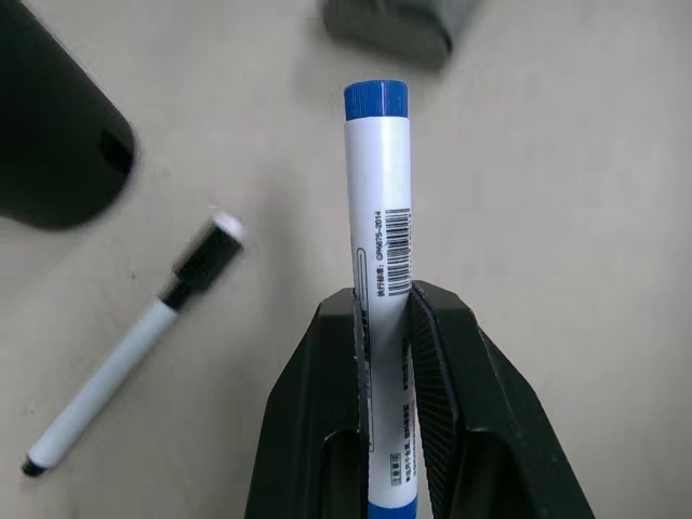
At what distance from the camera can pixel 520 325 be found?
148mm

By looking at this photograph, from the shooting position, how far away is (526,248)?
0.509 ft

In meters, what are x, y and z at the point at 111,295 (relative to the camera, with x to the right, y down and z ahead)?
(-0.093, 0.013, 0.168)

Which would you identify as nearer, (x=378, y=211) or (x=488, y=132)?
(x=378, y=211)

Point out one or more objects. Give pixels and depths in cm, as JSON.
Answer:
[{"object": "blue-capped marker", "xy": [375, 216], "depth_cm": 8.8}]

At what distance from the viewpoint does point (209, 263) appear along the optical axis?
0.526 feet

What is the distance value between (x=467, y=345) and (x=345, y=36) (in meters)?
0.156

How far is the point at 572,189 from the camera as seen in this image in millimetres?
159

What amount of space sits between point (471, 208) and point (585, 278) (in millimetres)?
47

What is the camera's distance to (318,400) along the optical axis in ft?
0.200

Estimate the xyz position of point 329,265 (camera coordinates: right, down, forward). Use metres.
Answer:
(-0.006, 0.001, 0.160)

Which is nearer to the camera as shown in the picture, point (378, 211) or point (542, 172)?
point (378, 211)

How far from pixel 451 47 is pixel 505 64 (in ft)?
0.091

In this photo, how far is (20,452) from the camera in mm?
155

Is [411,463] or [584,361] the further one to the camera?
[584,361]

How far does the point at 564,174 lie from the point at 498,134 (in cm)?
3.0

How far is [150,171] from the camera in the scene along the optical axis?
18.4 centimetres

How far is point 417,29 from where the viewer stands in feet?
0.532
